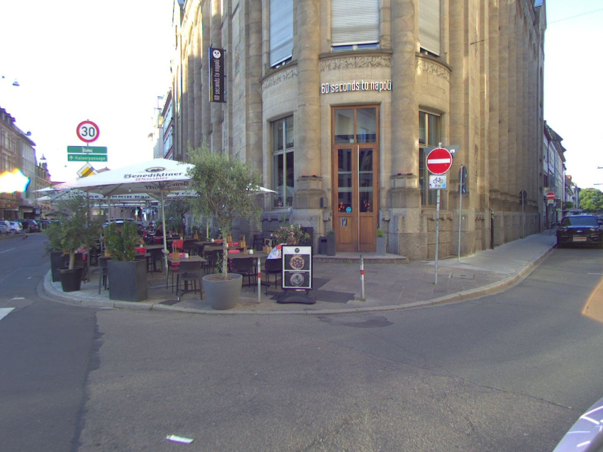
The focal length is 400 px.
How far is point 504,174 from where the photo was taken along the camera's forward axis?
82.0 ft

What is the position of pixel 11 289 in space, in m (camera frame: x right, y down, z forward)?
(-7.46, 1.58, 9.82)

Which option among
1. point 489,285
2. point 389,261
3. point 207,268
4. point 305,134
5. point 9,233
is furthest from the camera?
point 9,233

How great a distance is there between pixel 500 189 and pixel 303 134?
1328cm

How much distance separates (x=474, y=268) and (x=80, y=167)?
37.4 feet

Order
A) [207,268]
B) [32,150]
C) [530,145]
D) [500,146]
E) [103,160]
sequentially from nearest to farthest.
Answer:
1. [103,160]
2. [207,268]
3. [500,146]
4. [530,145]
5. [32,150]

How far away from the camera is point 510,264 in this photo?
13.1m

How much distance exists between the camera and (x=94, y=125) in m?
10.3

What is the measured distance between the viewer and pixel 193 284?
908 centimetres

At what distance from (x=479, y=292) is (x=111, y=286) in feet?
25.8

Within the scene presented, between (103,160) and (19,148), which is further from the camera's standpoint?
(19,148)

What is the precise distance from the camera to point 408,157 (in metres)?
13.9

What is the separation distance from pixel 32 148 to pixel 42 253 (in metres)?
82.0

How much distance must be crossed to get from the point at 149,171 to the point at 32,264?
34.1ft

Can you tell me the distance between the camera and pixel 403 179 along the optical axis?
13903mm

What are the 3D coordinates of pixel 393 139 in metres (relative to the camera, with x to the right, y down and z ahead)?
(3.19, -2.91, 14.17)

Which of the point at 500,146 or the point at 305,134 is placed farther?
the point at 500,146

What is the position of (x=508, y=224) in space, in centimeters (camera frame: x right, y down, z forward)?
(1224, -10, 2480)

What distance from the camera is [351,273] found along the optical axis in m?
10.8

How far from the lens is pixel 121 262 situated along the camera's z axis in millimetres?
7869

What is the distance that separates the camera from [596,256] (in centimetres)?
1651

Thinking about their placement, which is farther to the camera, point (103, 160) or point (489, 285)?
point (103, 160)

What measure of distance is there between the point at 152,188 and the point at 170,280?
2.95 m
